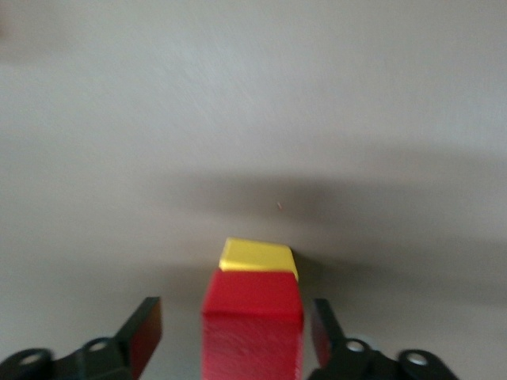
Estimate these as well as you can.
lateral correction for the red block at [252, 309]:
8 millimeters to the right
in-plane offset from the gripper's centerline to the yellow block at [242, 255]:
0 millimeters to the right, 12 millimeters up
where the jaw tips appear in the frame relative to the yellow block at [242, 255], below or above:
below
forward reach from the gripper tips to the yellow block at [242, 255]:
60 millimeters
